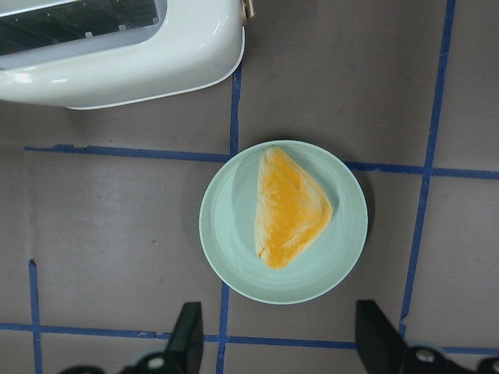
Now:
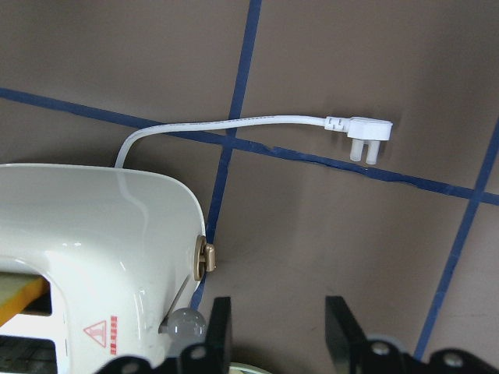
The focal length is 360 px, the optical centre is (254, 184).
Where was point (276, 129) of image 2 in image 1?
out of view
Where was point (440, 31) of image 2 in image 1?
out of view
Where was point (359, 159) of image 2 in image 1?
out of view
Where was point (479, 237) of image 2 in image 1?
out of view
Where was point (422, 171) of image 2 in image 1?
out of view
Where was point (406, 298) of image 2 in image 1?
[416, 65]
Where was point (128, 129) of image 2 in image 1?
out of view
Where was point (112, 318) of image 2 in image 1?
out of view
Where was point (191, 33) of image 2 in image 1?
out of view
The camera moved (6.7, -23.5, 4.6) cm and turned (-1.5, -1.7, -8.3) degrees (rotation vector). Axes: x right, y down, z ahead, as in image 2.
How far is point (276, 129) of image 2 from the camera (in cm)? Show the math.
Same point in image 1: out of view, so can't triangulate
Depth: about 33.2 cm
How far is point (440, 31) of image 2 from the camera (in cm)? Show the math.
Same point in image 1: out of view, so can't triangulate
Depth: about 30.9 cm
